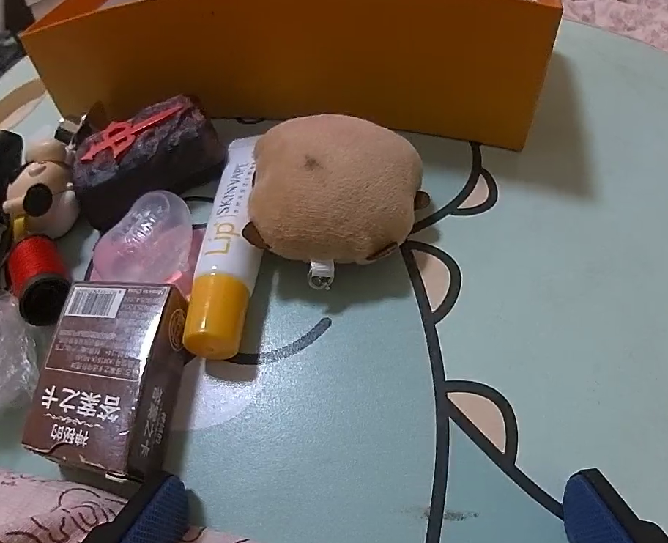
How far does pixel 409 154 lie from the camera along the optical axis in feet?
0.45

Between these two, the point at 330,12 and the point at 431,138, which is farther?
the point at 431,138

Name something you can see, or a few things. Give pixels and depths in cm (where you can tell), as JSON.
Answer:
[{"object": "red thread spool", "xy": [37, 270]}, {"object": "brown carton", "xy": [110, 379], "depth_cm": 10.8}, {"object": "red cross", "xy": [116, 138], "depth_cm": 15.5}, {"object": "pink clear case", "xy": [147, 237]}, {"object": "brown plush", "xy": [338, 196], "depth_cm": 12.4}, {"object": "orange box", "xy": [301, 46], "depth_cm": 15.7}]

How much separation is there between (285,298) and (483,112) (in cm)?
10.4

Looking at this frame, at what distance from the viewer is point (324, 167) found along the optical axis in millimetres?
126

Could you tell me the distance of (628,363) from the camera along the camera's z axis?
0.12 m

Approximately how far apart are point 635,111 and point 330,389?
8.43 inches

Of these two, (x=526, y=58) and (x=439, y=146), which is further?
(x=439, y=146)

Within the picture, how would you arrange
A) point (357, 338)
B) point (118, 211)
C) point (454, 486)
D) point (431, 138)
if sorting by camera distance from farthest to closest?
1. point (431, 138)
2. point (118, 211)
3. point (357, 338)
4. point (454, 486)

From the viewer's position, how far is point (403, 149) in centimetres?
13.8

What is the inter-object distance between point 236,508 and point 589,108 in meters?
0.23

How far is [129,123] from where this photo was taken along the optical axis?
0.16 m

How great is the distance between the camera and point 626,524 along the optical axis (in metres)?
0.07

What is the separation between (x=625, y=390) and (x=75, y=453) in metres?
0.16

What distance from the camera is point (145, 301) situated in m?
0.12

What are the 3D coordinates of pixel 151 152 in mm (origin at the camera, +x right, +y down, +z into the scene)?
(-67, -45, 153)

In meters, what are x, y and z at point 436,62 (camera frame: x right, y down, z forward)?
(0.035, -0.078, 0.150)

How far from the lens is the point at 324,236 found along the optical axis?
12.4 cm
